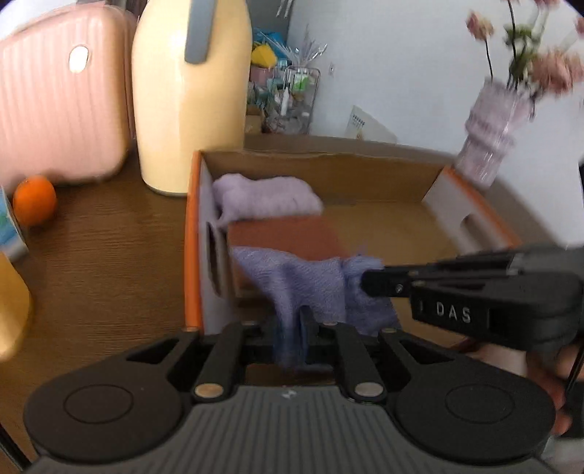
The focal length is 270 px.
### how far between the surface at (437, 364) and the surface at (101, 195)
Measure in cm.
About 38 centimetres, straight-line.

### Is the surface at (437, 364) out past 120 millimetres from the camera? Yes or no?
No.

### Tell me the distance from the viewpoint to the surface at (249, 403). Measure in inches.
It's 2 inches away.

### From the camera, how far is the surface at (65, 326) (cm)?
The surface at (65, 326) sits about 17 centimetres away.

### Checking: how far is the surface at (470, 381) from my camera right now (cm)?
Roughly 5 centimetres.

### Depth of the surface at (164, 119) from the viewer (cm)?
That's 24 centimetres.

